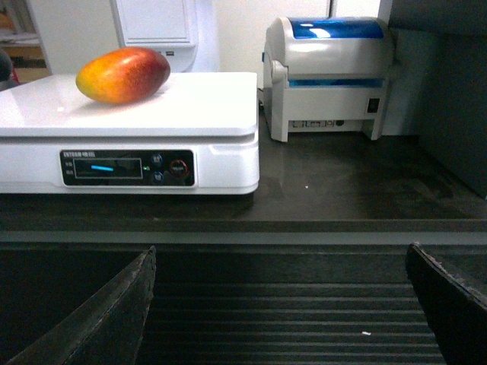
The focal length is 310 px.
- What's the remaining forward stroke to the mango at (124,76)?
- about 26.7 cm
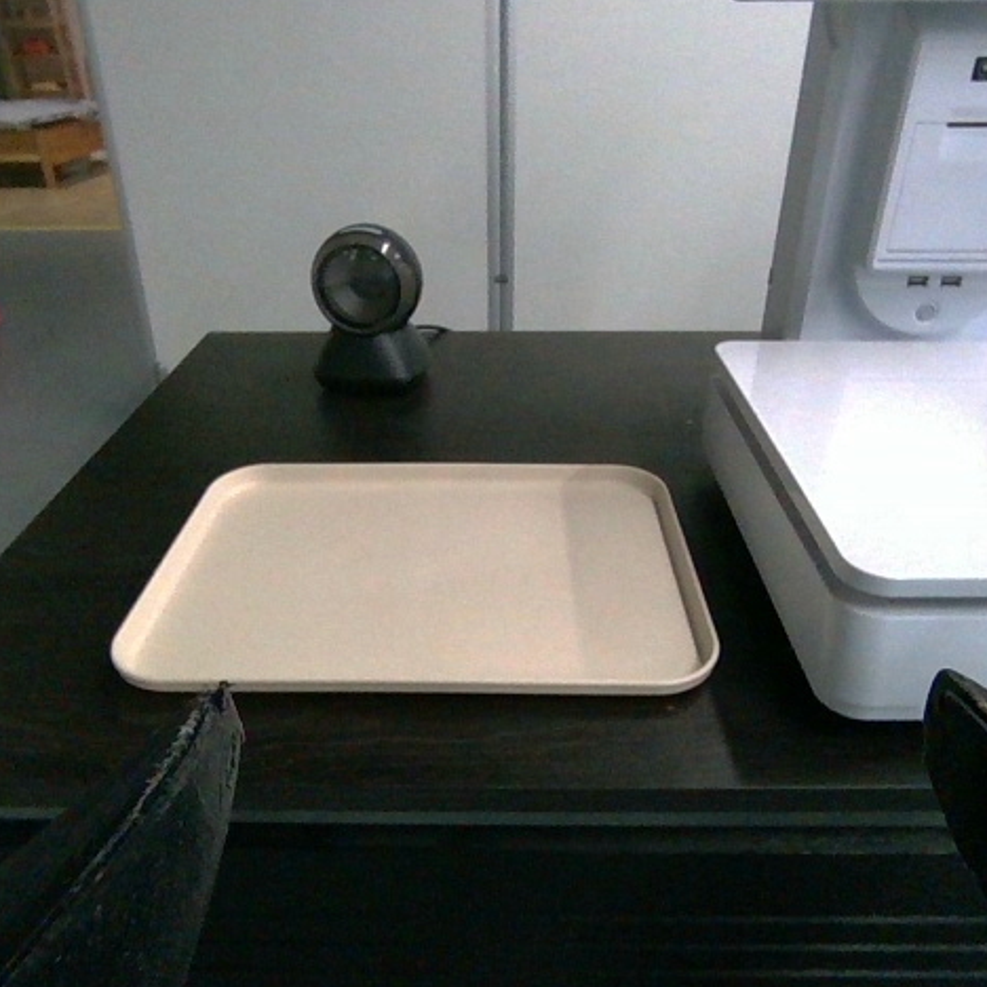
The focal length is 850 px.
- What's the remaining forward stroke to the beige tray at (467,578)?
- about 33.3 cm
